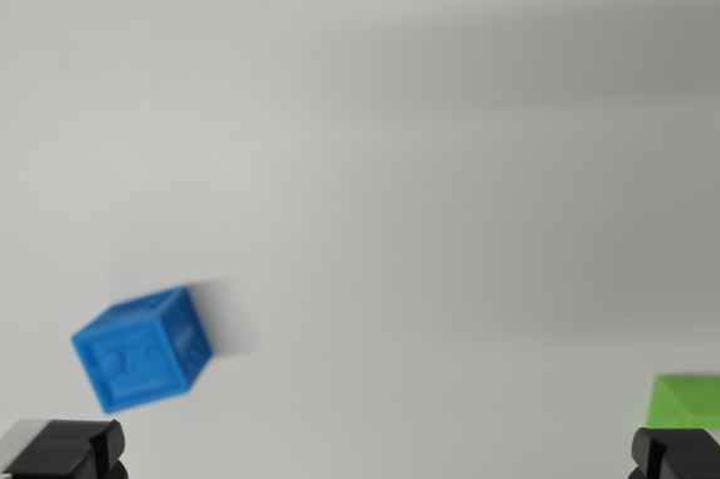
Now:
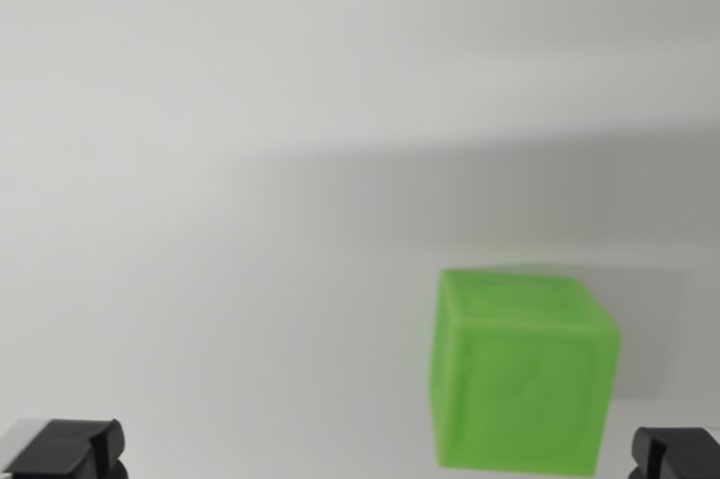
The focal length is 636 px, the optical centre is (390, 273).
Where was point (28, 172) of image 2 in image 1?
[426, 326]
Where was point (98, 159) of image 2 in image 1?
[466, 318]
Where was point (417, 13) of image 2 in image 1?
[649, 243]
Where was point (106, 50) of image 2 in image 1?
[478, 264]
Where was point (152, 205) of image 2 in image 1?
[492, 342]
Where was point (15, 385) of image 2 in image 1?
[400, 440]
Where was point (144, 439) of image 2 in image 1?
[469, 470]
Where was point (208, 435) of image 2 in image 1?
[507, 468]
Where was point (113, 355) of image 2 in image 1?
[459, 422]
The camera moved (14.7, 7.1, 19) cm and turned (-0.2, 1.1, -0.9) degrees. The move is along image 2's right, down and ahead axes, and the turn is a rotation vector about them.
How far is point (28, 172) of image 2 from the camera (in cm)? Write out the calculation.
In image 1: (426, 326)
Lens distortion: small
Corrected for the turn = (426, 326) rotated by (0.2, -1.1, 0.9) degrees = (413, 324)
Disparity in x = 413 - 28 = 385 px
Pixels from centre = 413 - 390 = 23 px
Depth = (focal length * move right - pixels from centre * move ahead) / disparity = (636 * 14.7 - 23 * 19) / 385 = (9349.2 - 437) / 385 = 8912.2 / 385 = 23.1 cm
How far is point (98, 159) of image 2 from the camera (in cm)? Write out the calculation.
In image 1: (466, 318)
Lens distortion: small
Corrected for the turn = (466, 318) rotated by (0.2, -1.1, 0.9) degrees = (453, 317)
Disparity in x = 453 - 98 = 355 px
Pixels from centre = 453 - 390 = 63 px
Depth = (focal length * move right - pixels from centre * move ahead) / disparity = (636 * 14.7 - 63 * 19) / 355 = (9349.2 - 1197) / 355 = 8152.2 / 355 = 23.0 cm
